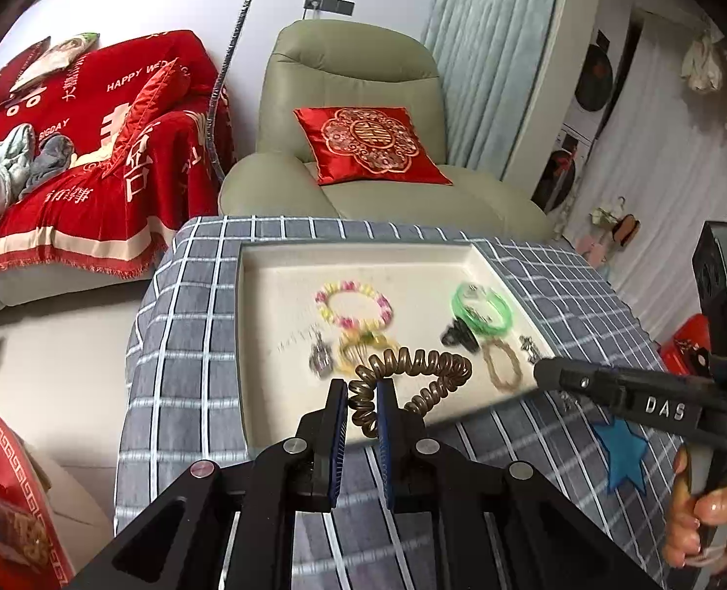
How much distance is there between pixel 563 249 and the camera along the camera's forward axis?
548 millimetres

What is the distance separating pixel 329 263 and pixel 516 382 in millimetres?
235

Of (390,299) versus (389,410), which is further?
(390,299)

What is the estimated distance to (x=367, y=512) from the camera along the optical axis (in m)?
0.159

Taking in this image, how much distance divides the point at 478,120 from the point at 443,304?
3.694ft

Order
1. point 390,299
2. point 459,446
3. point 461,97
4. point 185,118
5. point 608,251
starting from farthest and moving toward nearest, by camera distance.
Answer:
point 608,251 > point 461,97 > point 185,118 > point 390,299 > point 459,446

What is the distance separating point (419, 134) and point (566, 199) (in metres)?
1.531

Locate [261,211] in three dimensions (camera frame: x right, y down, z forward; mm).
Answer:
(-192, -161, 537)

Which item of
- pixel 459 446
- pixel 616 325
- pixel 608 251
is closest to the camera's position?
pixel 459 446

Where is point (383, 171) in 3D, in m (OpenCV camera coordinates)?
(0.056, -0.352, 0.806)

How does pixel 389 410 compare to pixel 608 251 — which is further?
pixel 608 251

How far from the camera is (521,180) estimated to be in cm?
119.3

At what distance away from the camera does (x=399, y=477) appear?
6.6cm

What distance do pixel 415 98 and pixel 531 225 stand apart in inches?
27.96

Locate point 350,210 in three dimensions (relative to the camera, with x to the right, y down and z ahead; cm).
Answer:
(-2.9, -19.1, 66.7)

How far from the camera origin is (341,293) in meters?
0.303

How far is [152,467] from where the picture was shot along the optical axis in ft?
0.468

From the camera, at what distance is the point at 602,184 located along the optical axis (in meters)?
1.673

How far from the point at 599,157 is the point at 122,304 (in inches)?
120.70

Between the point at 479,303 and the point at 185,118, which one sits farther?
the point at 185,118

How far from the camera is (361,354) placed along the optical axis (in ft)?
0.822

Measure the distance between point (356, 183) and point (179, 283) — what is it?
2.042ft

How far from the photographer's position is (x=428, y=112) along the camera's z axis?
109.3 centimetres
